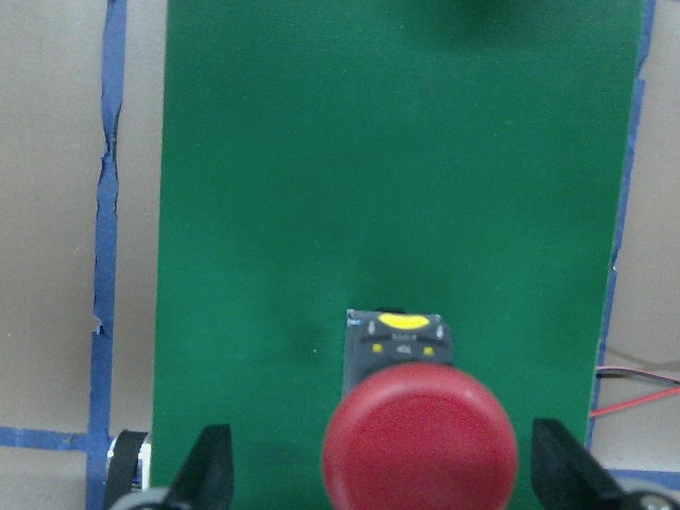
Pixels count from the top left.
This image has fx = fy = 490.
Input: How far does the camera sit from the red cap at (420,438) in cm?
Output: 13.4
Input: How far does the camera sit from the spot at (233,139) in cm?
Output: 15.7
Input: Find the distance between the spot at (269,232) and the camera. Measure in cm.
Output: 16.0
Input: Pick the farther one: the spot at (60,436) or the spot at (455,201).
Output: spot at (60,436)
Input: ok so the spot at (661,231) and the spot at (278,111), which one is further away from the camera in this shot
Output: spot at (661,231)
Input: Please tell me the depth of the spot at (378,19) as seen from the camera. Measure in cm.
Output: 15.5
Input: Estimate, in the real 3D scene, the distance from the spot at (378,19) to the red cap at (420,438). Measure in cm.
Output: 12.6
